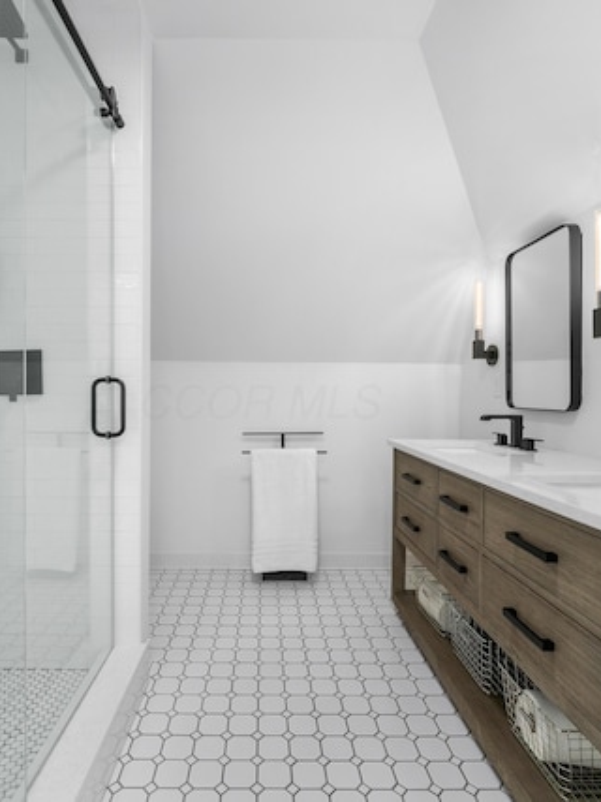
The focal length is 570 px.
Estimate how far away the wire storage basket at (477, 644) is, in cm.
194.7
